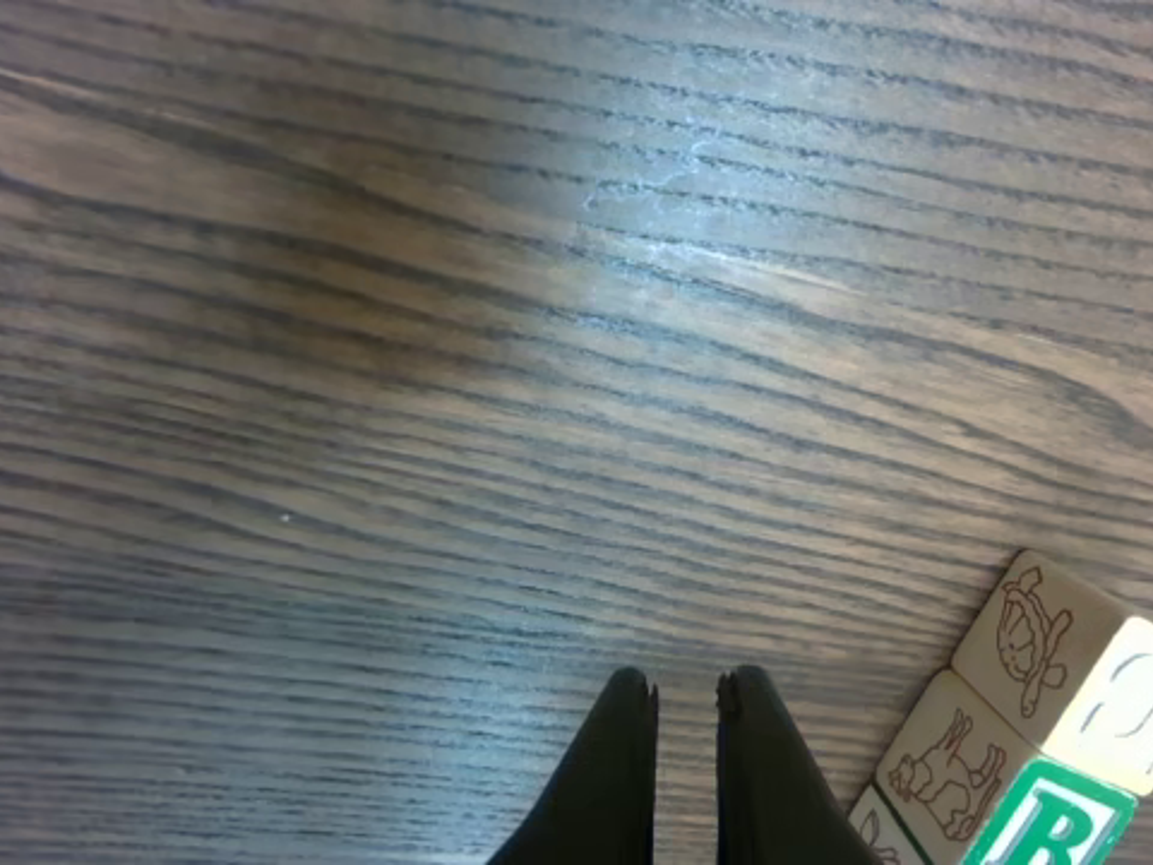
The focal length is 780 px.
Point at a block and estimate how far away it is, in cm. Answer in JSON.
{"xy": [1101, 685], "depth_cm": 13.3}
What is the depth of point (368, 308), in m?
0.124
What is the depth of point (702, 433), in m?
0.141
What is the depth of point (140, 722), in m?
0.133
